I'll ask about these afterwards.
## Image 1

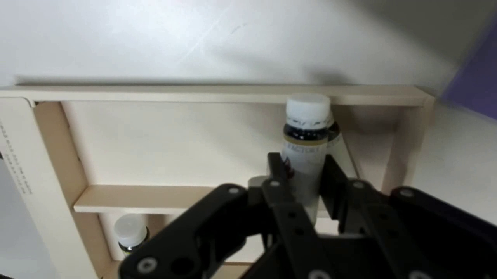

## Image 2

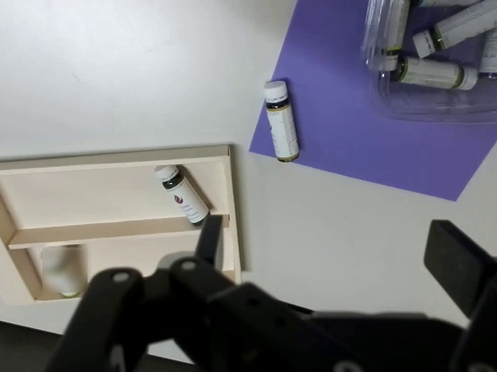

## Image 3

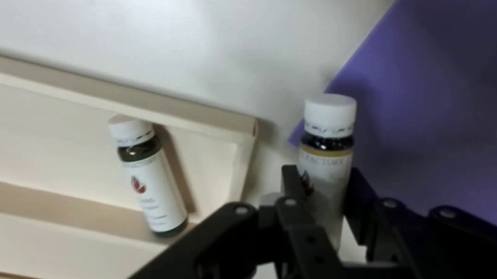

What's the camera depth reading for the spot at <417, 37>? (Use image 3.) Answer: 17.2 cm
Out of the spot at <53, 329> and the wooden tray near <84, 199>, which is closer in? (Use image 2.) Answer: the wooden tray near <84, 199>
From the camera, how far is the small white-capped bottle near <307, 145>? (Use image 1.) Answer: 14.8 cm
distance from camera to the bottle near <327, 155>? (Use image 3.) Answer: 14.6 cm
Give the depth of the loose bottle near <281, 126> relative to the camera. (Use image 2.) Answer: 36.4 cm
